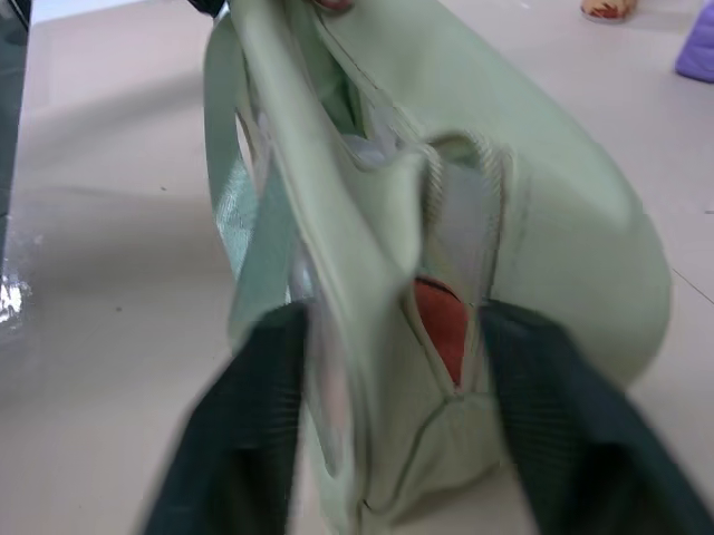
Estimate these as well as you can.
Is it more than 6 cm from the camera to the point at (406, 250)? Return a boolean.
true
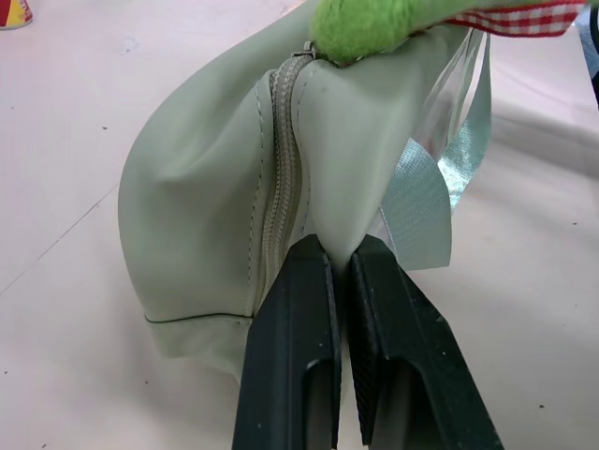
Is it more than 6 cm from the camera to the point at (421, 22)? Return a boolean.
true
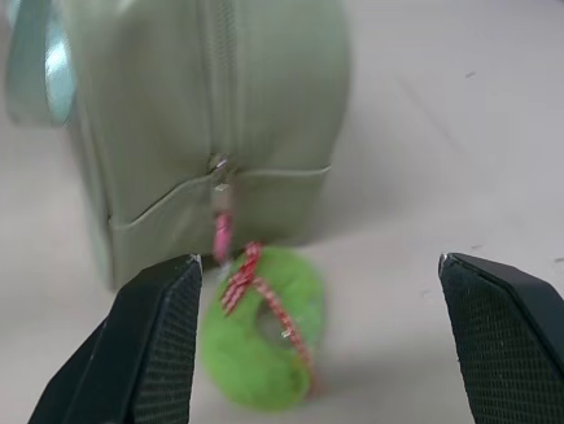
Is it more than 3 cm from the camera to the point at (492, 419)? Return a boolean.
true
